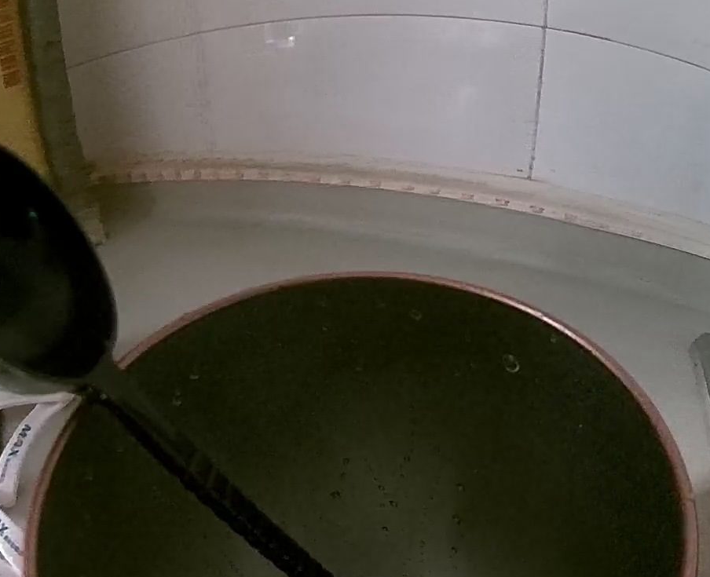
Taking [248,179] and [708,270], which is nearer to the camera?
[708,270]

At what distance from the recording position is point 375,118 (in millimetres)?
362

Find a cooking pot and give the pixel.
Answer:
(687, 487)

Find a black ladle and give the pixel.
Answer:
(0,260)

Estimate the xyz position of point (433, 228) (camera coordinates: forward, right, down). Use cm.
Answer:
(36.2, 5.9, -4.6)

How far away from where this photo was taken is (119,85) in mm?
439

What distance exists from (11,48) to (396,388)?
1.381 feet

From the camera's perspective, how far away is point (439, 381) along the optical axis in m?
0.113

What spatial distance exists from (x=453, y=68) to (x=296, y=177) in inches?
6.12

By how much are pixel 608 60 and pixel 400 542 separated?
31.2 centimetres

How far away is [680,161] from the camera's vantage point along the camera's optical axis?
0.903ft

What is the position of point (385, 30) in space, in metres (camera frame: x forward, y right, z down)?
(0.323, 0.022, -0.193)

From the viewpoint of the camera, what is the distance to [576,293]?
1.046ft

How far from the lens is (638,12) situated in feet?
0.792

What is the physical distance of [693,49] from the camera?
234 mm

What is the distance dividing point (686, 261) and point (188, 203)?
16.91 inches

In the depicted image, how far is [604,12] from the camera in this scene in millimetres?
252

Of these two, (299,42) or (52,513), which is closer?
(52,513)
